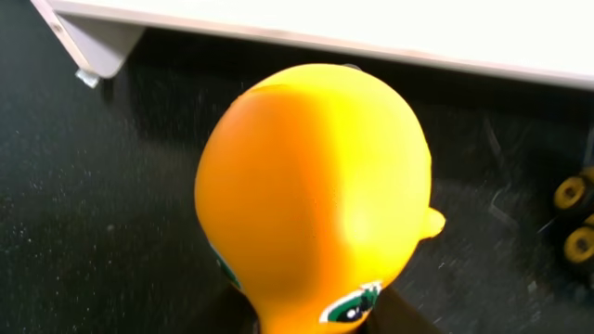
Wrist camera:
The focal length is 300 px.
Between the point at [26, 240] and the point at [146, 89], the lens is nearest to the point at [26, 240].
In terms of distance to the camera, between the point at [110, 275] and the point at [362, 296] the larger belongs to the point at [110, 275].
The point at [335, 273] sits 6.2 centimetres from the camera.
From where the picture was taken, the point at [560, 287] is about 21.3 centimetres away.
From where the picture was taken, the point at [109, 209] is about 23.3 centimetres away.
